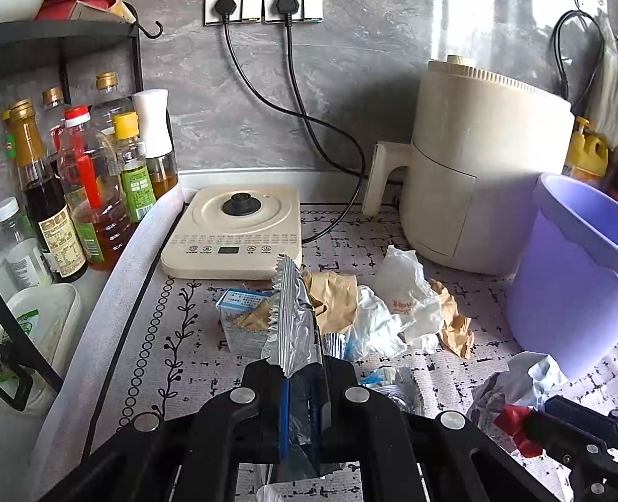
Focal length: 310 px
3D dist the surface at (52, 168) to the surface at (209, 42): 295 millimetres
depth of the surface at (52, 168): 275 millimetres
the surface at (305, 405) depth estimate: 85 millimetres
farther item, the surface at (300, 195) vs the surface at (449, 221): the surface at (300, 195)
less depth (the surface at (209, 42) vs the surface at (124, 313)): the surface at (124, 313)
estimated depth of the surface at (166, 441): 60 millimetres
